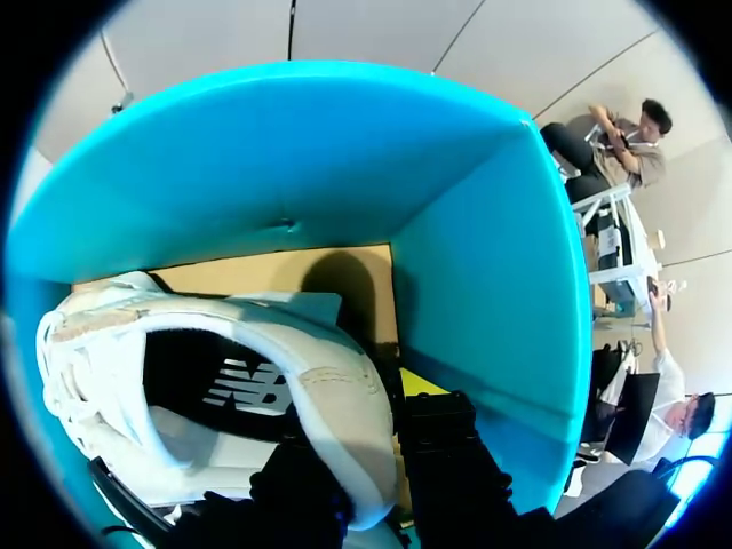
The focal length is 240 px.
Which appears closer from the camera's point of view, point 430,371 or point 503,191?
point 503,191

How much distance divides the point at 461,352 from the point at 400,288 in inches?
2.87

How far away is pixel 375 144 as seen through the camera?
6.0 cm

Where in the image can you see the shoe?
[230,390]

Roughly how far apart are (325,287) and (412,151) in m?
0.115

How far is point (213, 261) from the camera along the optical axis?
140 mm

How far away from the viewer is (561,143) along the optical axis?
0.856 metres

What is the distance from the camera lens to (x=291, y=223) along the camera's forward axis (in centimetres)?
11.0

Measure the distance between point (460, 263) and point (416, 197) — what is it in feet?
0.111

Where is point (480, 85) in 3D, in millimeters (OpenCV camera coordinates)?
(613, -1216, 1026)

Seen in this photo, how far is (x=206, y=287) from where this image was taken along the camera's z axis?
0.450 feet

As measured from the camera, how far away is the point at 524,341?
62 mm

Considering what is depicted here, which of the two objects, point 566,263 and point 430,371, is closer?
point 566,263

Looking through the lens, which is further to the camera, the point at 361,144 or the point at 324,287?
the point at 324,287

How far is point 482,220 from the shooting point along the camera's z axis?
0.249ft

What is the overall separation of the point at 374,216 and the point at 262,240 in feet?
0.217

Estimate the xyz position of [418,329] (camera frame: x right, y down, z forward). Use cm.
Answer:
(2.2, 2.9, 14.2)

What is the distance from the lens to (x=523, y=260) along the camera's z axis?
0.060 m
